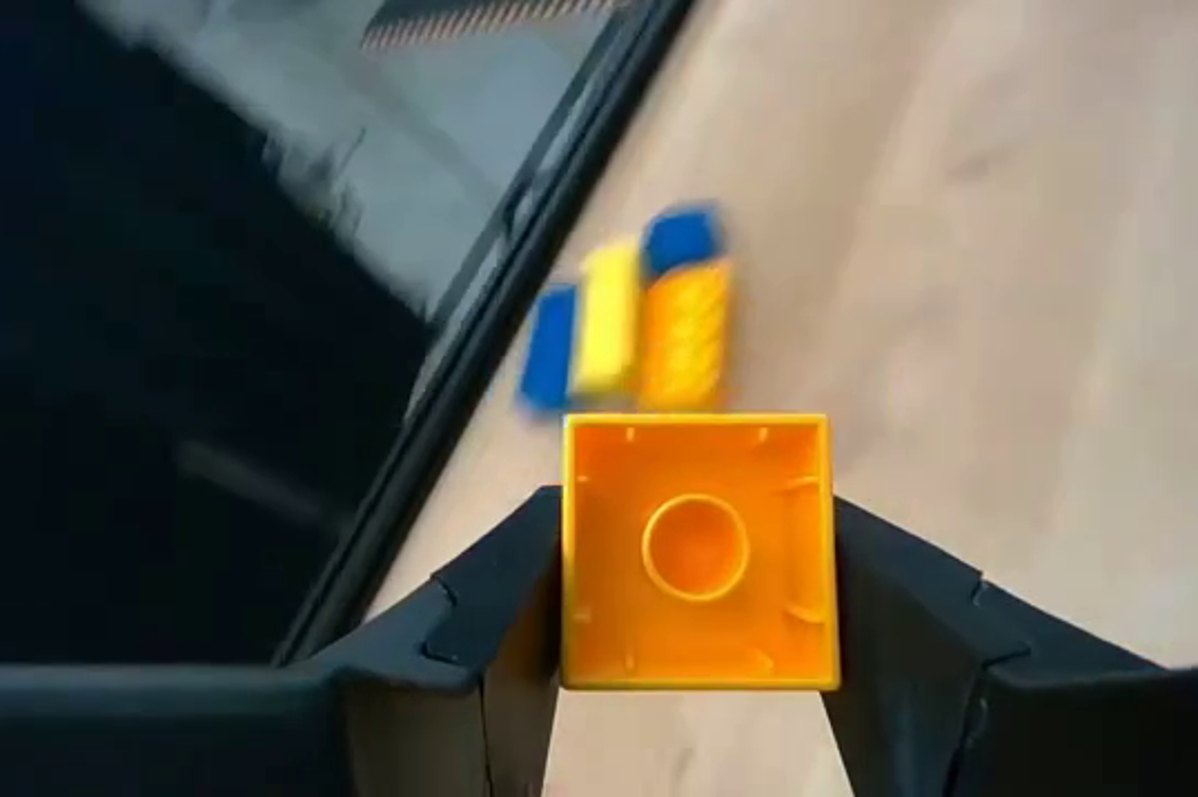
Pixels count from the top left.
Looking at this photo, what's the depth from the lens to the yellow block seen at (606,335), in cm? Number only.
29.9
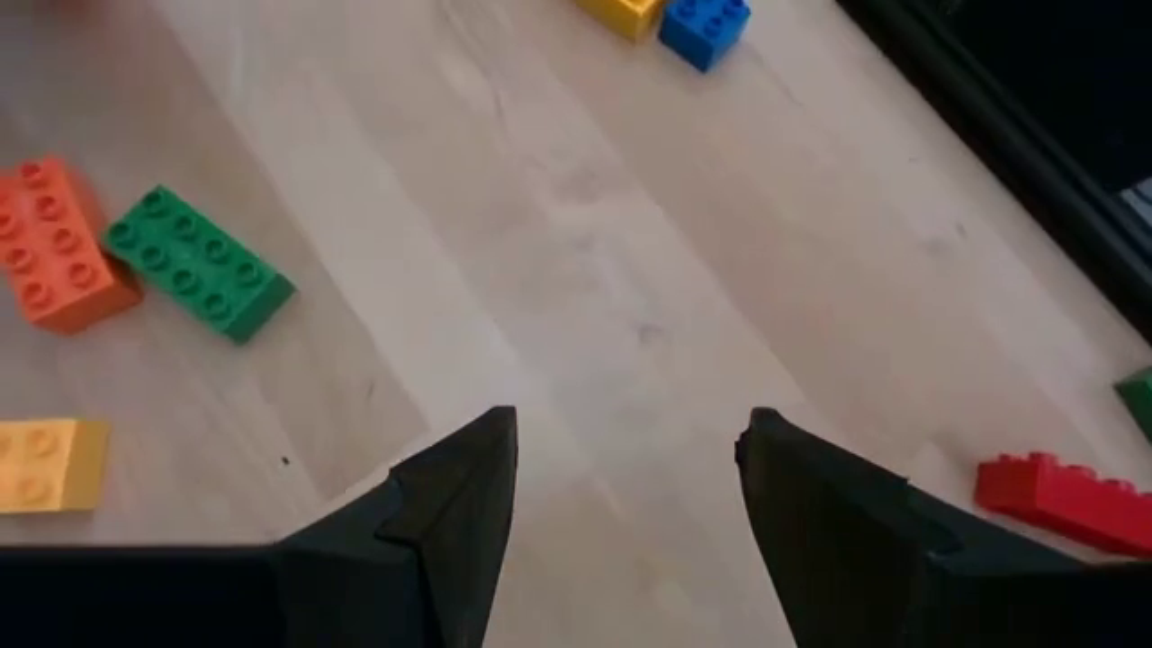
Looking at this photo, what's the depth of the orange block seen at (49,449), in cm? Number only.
20.3
